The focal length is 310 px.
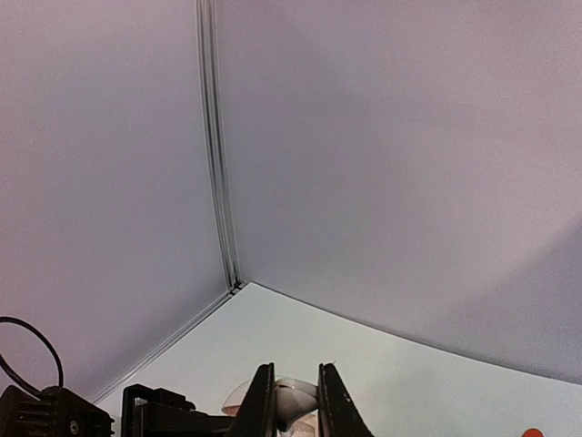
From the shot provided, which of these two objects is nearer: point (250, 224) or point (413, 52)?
point (413, 52)

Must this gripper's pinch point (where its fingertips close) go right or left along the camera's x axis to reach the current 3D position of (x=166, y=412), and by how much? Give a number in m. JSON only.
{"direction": "left", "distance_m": 0.078}

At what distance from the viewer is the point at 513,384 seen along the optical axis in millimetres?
481

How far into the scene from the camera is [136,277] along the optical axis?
24.40 inches

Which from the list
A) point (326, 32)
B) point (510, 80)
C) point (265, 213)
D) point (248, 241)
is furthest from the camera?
point (248, 241)

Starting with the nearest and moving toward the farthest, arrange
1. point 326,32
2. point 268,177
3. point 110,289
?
point 326,32 < point 110,289 < point 268,177

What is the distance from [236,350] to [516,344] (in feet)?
2.04

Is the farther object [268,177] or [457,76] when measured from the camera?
[268,177]

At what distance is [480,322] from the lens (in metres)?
0.54

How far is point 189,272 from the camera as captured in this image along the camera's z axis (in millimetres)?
760

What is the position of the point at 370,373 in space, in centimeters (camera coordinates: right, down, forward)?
(16.2, 32.3, 57.5)

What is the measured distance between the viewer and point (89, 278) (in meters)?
0.52

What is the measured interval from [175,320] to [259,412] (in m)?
0.77

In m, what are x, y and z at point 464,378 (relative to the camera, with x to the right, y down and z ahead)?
(0.362, 0.338, 0.526)

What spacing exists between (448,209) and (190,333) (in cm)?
63.1

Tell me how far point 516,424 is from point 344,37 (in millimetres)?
795

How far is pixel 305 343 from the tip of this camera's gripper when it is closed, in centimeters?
61.7

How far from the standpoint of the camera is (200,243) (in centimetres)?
77.6

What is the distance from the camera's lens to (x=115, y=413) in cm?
46.6

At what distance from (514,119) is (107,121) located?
0.70 metres

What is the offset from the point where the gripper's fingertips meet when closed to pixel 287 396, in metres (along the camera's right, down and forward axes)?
(-0.003, 0.004, -0.006)

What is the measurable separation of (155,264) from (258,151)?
348 millimetres

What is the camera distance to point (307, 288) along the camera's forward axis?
0.76m

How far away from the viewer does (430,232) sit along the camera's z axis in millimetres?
536

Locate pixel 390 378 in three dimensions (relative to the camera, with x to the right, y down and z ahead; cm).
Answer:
(20.1, 32.9, 55.8)

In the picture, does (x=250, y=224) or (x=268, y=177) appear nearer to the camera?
(x=268, y=177)

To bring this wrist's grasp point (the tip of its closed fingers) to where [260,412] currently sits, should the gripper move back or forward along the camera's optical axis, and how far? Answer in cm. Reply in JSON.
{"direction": "back", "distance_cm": 2.8}
